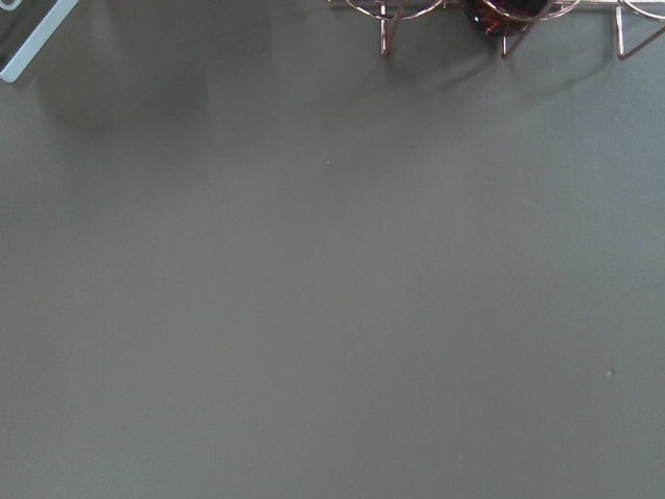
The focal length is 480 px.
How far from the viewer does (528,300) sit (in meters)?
0.352

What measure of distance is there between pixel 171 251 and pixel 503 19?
0.954ft

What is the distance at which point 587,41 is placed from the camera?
1.187ft

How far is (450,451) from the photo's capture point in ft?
1.137

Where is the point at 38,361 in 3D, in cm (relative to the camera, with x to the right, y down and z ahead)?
(-21.3, 7.9, 34.9)

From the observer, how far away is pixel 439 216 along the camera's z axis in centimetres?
35.5

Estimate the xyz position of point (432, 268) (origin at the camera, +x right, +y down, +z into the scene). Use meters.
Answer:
(0.073, 0.012, 0.353)

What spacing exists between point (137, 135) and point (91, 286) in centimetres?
11.5

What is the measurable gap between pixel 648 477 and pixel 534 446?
8.6 cm

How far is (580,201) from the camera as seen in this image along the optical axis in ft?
1.167

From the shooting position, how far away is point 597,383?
349 millimetres

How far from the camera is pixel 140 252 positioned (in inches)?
13.88

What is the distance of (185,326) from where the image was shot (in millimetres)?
350

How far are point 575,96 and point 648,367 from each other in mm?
206

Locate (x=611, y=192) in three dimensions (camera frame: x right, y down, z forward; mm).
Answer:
(206, -44, 356)

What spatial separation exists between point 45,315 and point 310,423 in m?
0.207

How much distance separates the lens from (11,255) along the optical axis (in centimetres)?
35.2

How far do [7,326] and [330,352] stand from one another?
235 millimetres
